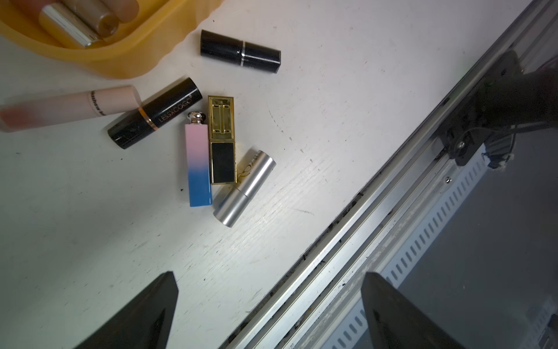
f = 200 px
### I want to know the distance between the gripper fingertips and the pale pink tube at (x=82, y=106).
Distance is 7.4 inches.

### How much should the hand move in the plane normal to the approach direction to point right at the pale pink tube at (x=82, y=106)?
The gripper should go 5.9 inches left and 2.5 inches up.

